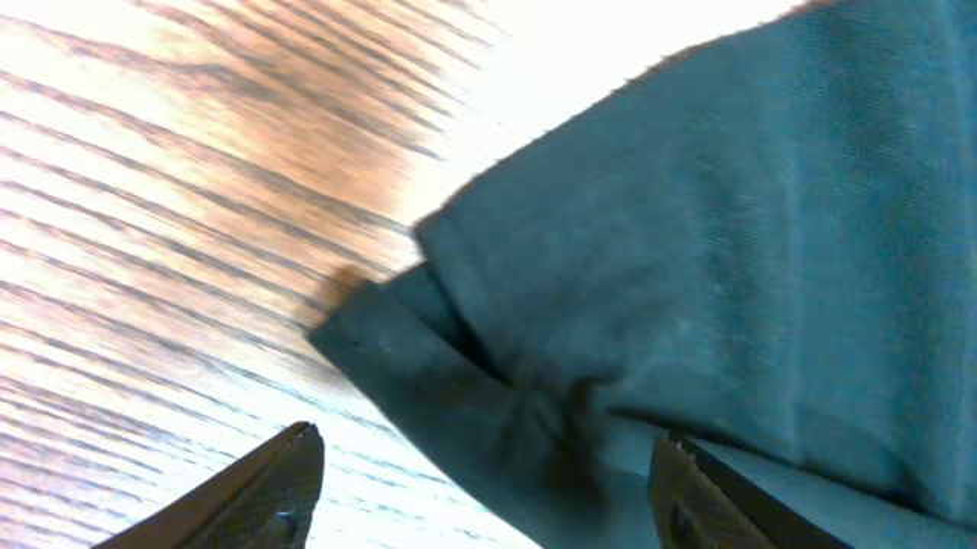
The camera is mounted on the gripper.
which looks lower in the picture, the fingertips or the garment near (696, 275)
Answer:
the fingertips
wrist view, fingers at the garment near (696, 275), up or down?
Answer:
up
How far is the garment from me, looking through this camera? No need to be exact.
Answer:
0.13 m
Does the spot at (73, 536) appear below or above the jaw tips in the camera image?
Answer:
below
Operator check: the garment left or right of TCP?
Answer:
right
